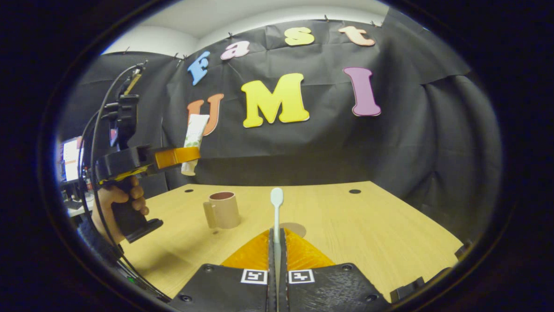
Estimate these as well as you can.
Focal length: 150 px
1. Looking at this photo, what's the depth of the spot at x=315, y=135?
Depth: 68.3 centimetres.
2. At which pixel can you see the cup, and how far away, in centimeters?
x=223, y=209, 35.3 centimetres
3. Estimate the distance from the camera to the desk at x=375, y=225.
28.9 centimetres, roughly.
